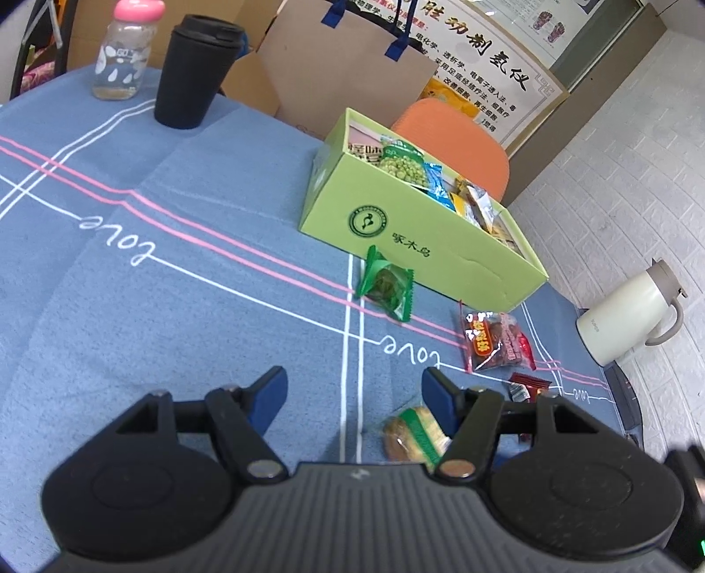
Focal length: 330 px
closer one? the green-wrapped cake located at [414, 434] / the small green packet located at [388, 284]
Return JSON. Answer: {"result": "green-wrapped cake"}
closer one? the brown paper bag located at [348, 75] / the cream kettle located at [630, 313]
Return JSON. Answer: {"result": "cream kettle"}
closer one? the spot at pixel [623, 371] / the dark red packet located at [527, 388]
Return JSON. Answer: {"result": "dark red packet located at [527, 388]"}
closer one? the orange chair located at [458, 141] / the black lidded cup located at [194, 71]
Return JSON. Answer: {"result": "black lidded cup"}
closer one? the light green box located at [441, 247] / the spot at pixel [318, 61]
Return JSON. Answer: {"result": "light green box located at [441, 247]"}
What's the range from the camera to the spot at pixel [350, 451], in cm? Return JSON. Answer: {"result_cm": 18.8}
